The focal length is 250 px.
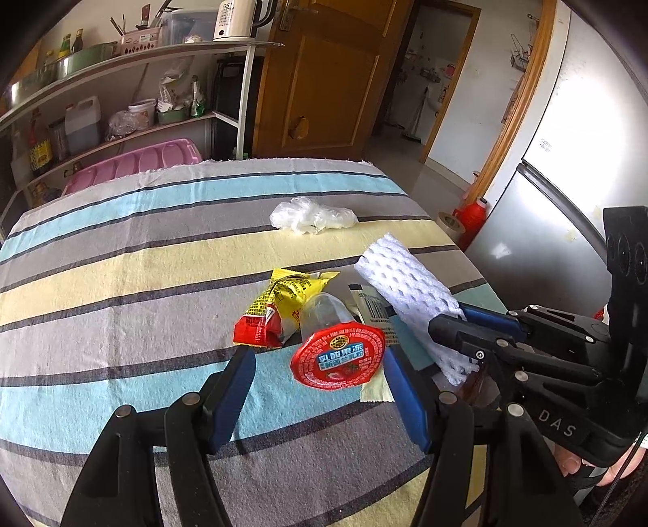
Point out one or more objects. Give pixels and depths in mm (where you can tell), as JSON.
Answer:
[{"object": "crumpled clear plastic bag", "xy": [312, 215]}, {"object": "yellow-red snack wrapper", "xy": [280, 308], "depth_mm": 134}, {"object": "jelly cup", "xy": [336, 353], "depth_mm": 110}]

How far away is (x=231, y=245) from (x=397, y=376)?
0.151 meters

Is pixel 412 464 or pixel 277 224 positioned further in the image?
pixel 277 224

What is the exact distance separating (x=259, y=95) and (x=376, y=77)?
70.8 cm

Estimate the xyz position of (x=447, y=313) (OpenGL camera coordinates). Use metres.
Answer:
(0.077, -0.018, -0.138)

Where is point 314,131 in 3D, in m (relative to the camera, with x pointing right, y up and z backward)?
(-0.037, 0.765, -1.081)

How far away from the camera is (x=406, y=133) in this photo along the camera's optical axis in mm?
2730

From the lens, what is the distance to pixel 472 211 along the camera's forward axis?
0.929 metres

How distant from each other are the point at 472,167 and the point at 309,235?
7.774ft

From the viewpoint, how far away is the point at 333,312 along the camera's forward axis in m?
0.122

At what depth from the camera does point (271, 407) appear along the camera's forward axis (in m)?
0.116

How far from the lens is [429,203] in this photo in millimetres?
1528

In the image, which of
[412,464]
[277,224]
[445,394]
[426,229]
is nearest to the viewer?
[445,394]

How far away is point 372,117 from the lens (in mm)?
1231

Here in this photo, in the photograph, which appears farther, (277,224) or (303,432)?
(277,224)

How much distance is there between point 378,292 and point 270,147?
1.078 m

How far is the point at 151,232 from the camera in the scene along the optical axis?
0.568 ft

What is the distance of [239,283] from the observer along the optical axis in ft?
0.532
